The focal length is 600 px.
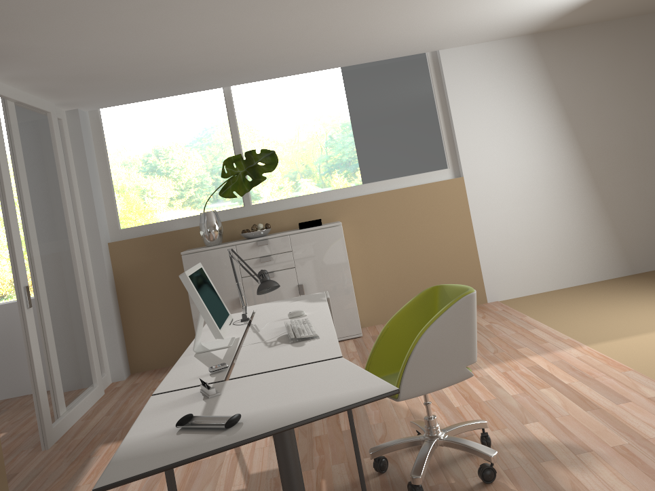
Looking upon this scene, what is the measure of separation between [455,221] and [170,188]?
2903mm

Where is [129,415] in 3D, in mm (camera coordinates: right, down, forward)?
(-1500, 1279, 4727)

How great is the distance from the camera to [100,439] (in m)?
4.31

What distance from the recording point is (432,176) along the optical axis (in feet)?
20.1

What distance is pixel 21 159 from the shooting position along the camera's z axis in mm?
4513

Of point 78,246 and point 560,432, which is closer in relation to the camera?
point 560,432

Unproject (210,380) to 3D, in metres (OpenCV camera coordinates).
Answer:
(-0.49, 0.56, 2.60)

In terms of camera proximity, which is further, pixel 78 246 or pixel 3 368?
pixel 3 368

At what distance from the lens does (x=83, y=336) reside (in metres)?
5.24

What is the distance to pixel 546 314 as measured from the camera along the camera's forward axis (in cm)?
532

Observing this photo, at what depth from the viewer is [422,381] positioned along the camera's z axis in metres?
2.73

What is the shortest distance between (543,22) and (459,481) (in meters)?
4.42

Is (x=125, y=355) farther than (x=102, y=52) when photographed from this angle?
Yes

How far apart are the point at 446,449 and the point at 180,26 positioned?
9.72 ft

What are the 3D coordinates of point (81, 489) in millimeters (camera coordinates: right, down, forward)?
(-1377, 1356, 3529)

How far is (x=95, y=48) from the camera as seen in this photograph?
390 cm

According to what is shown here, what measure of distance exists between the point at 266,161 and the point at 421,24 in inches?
76.6

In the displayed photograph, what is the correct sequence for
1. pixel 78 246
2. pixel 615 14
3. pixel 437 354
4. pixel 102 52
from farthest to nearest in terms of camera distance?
1. pixel 615 14
2. pixel 78 246
3. pixel 102 52
4. pixel 437 354

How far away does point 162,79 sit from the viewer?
16.6ft

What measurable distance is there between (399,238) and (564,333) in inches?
75.2

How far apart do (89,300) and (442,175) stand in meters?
3.63

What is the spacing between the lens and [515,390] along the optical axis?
374 cm

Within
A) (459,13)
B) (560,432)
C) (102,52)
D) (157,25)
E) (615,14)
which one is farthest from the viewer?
(615,14)
